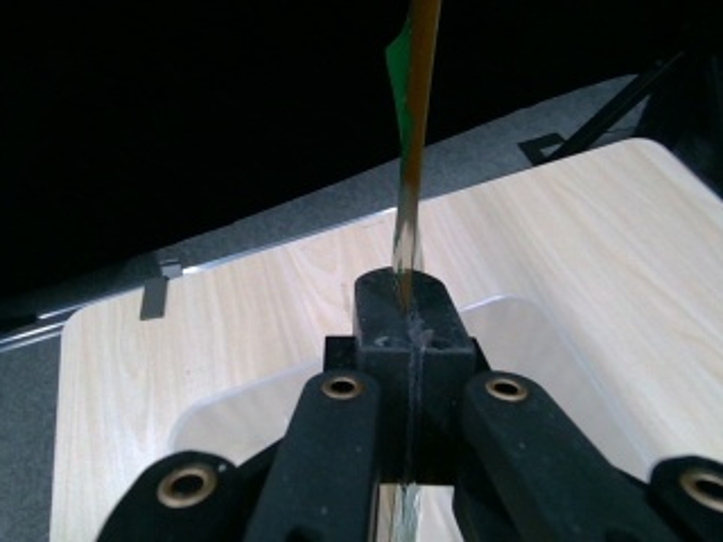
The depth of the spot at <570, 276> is 420 millimeters.
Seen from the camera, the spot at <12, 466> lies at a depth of 1001 millimeters.
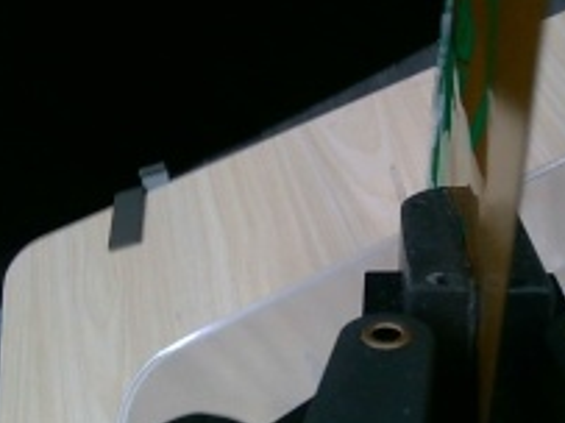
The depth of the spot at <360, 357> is 68 millimeters.
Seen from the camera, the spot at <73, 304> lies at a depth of 386 millimeters.
